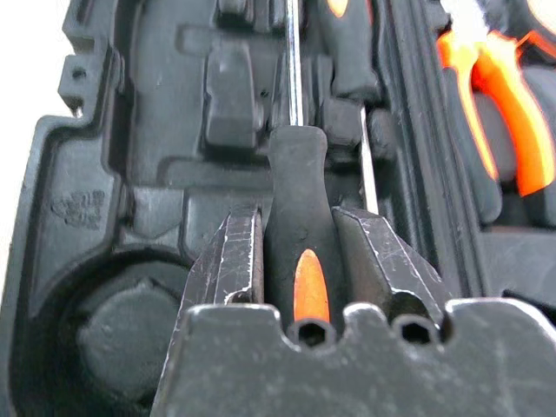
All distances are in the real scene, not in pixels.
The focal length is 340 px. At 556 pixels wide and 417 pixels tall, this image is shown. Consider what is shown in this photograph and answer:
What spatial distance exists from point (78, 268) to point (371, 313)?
0.097 meters

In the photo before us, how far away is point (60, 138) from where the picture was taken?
0.387ft

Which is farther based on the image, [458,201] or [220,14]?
[220,14]

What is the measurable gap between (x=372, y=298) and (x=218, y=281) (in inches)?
1.15

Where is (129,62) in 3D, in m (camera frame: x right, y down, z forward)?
(-0.064, -0.063, 0.151)

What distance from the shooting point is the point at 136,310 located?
111 mm

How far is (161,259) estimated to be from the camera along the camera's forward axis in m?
0.117

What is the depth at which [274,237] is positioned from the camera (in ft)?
0.282

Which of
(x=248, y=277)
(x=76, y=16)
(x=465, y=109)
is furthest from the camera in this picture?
(x=465, y=109)

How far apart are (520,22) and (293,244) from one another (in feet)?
0.668

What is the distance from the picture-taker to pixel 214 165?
0.462ft

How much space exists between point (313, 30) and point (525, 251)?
0.138m

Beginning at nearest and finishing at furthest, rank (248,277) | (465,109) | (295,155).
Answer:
(248,277), (295,155), (465,109)

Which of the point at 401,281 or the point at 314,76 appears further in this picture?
the point at 314,76

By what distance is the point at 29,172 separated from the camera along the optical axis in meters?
0.110

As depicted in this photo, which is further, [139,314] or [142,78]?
[142,78]

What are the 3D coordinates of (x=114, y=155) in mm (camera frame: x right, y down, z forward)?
(-59, -18, 125)

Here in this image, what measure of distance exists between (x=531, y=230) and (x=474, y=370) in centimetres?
14.0

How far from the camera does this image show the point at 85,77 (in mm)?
125

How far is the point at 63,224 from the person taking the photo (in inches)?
4.35

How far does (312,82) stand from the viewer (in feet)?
0.499

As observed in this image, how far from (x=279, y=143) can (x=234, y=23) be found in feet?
0.334

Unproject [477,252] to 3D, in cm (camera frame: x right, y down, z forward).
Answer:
(7.7, 1.8, 13.1)
